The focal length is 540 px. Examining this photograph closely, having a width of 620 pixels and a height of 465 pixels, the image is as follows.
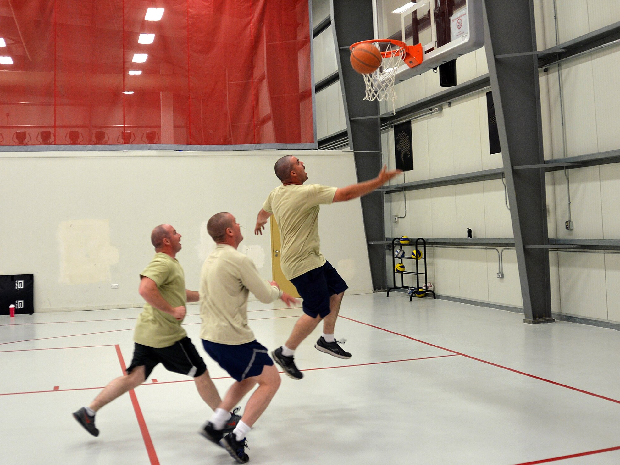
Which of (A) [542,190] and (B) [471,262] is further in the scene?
(B) [471,262]

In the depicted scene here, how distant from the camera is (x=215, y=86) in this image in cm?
1421

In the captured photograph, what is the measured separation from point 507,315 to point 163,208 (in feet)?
28.1

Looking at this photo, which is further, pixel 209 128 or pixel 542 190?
pixel 209 128

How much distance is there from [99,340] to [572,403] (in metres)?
7.40

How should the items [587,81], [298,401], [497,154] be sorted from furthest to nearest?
1. [497,154]
2. [587,81]
3. [298,401]

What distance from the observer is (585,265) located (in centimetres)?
906

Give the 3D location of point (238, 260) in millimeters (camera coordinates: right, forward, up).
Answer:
(-507, 3827, -197)

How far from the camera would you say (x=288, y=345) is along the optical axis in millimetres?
5219

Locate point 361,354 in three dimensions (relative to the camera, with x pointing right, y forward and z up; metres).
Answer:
(0.72, 7.55, -1.71)

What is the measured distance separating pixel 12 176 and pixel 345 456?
39.4 feet

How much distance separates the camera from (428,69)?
27.1 ft

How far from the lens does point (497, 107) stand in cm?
933

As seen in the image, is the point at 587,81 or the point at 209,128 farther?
the point at 209,128

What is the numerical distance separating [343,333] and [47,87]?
9693 millimetres

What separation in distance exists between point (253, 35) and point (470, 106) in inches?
249

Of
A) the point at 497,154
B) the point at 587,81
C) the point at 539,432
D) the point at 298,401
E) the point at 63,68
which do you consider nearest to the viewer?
the point at 539,432

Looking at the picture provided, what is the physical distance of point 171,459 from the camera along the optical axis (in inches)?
158

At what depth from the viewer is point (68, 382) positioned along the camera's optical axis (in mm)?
6462

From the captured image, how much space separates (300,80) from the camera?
48.5 feet

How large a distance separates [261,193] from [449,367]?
867 cm

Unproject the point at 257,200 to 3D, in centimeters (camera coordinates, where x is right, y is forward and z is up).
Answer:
(-140, 1421, 85)

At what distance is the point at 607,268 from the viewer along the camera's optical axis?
865 centimetres
